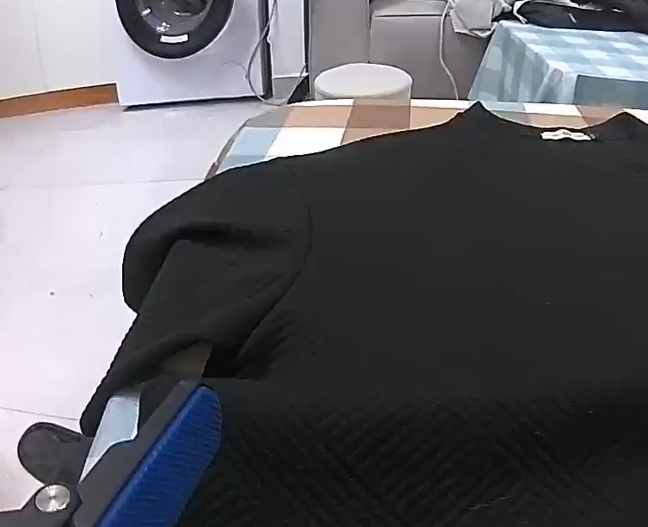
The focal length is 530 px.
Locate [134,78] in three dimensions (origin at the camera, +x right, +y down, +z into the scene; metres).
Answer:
(-0.801, -0.723, 1.984)

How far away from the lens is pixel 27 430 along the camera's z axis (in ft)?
2.882

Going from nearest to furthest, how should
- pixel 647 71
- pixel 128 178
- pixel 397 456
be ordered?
pixel 397 456 → pixel 647 71 → pixel 128 178

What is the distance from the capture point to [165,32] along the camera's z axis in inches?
71.77

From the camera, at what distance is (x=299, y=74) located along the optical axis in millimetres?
1901

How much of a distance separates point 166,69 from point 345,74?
0.770 metres

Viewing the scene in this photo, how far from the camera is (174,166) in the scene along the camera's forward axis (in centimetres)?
172.0

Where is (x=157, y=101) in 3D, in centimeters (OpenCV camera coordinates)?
(-71.5, -64.9, 206.4)

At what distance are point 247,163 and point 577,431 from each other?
1.439 feet

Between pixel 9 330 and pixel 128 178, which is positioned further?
pixel 128 178

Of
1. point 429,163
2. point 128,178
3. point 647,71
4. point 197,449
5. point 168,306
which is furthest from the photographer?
point 128,178

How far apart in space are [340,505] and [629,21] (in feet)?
6.235

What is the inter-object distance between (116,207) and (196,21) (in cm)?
77.3

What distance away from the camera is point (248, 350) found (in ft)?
1.073

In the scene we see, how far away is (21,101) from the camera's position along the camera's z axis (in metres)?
2.221

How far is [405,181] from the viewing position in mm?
487

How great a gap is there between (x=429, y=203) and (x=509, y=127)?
20.0 cm

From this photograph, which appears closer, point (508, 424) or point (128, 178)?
point (508, 424)

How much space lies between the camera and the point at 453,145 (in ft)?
1.767

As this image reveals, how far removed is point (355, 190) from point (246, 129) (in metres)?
0.235

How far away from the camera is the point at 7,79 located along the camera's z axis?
2101 millimetres

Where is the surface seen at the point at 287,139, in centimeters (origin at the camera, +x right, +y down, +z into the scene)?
(-4.5, -14.5, 61.8)
